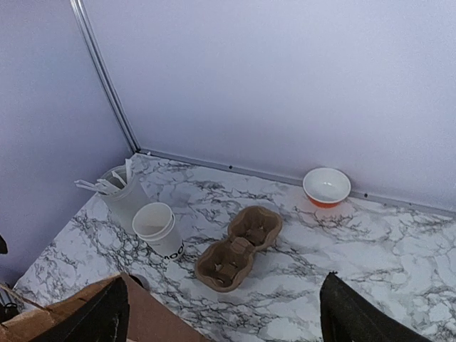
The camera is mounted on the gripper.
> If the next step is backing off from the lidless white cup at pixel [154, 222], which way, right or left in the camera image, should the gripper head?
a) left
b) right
b) right
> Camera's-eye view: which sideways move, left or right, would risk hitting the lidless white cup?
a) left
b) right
a) left
